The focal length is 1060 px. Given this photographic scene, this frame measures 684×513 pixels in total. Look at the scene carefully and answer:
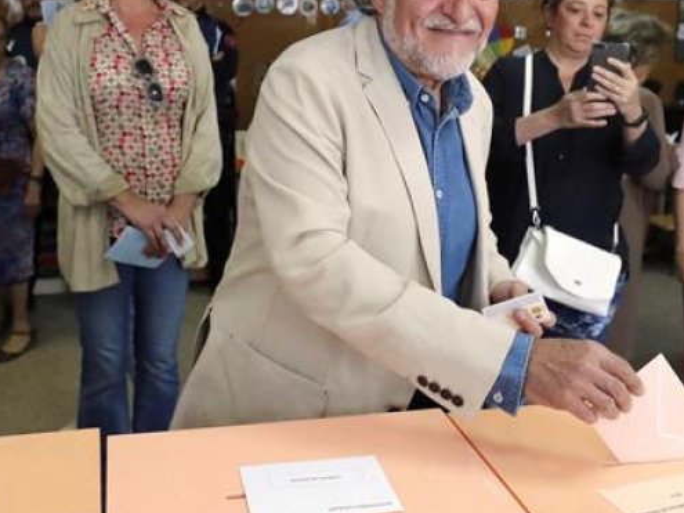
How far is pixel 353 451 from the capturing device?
138 cm

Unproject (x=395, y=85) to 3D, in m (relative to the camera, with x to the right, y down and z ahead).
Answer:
(0.08, -0.25, 1.56)

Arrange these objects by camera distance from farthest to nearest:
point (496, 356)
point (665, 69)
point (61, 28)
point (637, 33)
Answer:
point (665, 69)
point (637, 33)
point (61, 28)
point (496, 356)

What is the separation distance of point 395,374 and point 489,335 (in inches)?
11.2

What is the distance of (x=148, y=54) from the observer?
2.81 meters

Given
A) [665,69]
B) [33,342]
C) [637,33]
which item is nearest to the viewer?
[637,33]

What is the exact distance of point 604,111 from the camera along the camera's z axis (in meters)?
2.52

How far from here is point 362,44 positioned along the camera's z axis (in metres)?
1.58

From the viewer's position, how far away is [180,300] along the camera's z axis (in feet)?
9.71

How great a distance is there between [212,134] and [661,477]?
1.91m

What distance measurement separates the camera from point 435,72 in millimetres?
1573

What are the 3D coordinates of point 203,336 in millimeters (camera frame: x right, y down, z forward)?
(-233, 137, 1824)

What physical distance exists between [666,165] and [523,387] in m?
1.98

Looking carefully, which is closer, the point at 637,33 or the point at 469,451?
the point at 469,451

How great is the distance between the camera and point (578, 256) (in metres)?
1.78

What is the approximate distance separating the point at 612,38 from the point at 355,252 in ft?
8.46

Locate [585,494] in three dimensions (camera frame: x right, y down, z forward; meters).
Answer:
(0.29, 0.29, 1.25)

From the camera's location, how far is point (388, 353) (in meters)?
1.40

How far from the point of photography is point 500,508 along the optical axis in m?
1.21

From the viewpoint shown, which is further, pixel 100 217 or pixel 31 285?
pixel 31 285

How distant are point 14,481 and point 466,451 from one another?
556 mm

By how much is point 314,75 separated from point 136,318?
1604 millimetres

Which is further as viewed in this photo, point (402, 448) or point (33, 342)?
point (33, 342)
